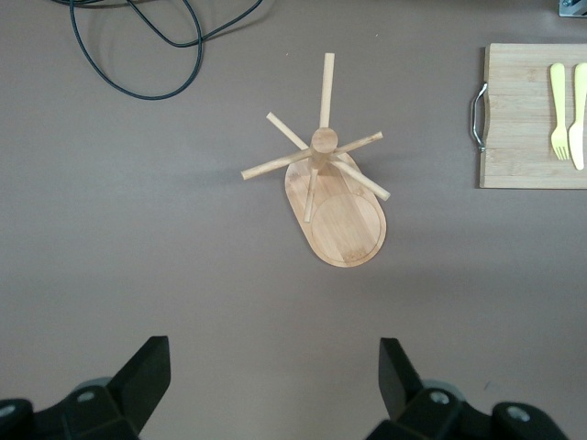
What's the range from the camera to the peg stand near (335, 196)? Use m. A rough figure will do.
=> 0.61
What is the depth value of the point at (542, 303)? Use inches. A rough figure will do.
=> 25
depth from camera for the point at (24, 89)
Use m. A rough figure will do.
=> 0.61
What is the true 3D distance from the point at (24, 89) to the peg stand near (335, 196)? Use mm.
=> 571
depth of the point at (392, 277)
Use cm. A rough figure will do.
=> 63
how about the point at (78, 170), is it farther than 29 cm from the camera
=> Yep
